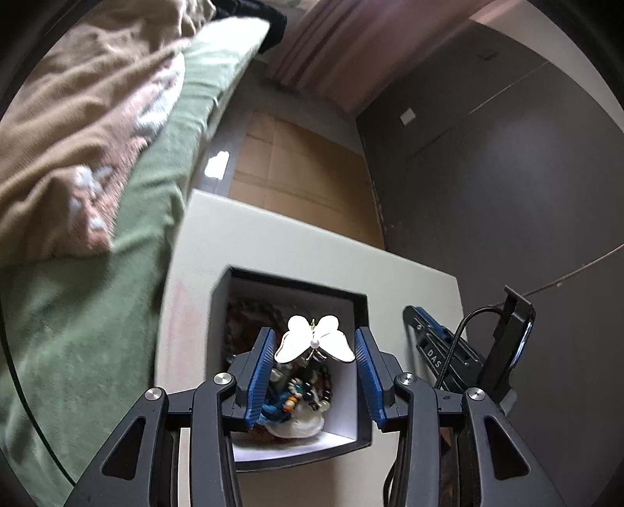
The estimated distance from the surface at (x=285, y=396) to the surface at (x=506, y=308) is 18.4 cm.
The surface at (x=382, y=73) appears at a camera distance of 99.3 cm.
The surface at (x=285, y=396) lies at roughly 13.8 cm from the camera.
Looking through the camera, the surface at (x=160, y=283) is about 17.3 cm away.
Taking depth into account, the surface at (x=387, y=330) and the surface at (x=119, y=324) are 25.8 cm apart.
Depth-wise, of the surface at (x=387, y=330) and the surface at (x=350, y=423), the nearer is the surface at (x=350, y=423).
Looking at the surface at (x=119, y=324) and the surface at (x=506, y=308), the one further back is the surface at (x=506, y=308).
